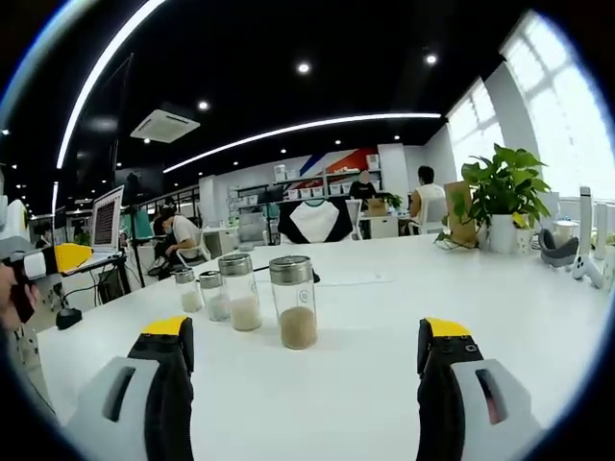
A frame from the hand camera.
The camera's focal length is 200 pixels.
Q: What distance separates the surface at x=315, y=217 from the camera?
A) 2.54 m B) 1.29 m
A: B
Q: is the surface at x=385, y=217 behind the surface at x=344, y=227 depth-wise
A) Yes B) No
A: A
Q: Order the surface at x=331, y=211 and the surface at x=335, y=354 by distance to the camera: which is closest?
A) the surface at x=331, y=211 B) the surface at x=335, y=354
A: B
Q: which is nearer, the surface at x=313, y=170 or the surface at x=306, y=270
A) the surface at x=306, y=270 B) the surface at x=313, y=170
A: A
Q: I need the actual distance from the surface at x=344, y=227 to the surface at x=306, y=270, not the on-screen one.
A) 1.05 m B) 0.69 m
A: A
